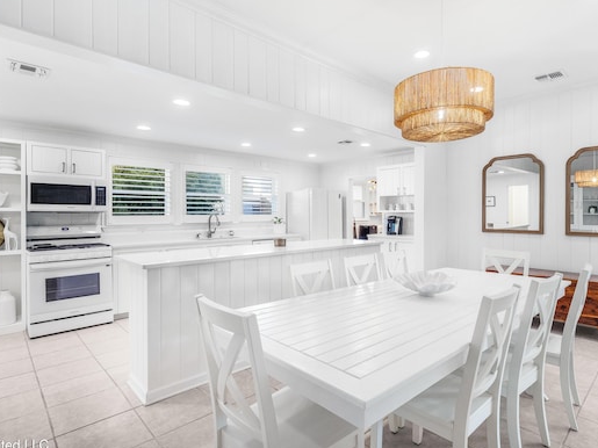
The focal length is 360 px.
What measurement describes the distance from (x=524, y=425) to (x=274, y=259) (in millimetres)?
2113

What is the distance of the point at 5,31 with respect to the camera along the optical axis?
179 cm

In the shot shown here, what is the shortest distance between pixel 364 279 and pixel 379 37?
1.96 metres

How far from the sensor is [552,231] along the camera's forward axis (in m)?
3.99

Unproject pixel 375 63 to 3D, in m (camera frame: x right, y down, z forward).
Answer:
(0.72, -1.50, 3.26)

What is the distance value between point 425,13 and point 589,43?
159cm

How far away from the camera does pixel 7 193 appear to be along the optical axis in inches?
170

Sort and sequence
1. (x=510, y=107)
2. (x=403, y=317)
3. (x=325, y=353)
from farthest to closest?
(x=510, y=107) > (x=403, y=317) > (x=325, y=353)

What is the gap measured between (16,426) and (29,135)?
3667 mm

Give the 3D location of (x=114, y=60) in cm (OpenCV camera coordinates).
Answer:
(-105, -93, 208)

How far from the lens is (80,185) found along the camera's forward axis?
461cm

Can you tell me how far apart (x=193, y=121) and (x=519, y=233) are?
4226 mm

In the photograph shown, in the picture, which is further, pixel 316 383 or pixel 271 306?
pixel 271 306

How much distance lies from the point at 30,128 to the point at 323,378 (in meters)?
5.10

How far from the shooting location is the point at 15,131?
4499 millimetres

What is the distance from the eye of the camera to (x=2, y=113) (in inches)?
162

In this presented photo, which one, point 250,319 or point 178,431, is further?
point 178,431

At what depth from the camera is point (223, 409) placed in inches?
55.9

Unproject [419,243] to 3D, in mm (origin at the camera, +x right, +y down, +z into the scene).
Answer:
(1587, 250, 4587)

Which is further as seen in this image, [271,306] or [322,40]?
[322,40]

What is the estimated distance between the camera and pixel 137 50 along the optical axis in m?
2.15

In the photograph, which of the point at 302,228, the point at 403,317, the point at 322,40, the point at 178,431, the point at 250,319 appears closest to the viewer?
the point at 250,319

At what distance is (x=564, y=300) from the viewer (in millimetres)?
3567
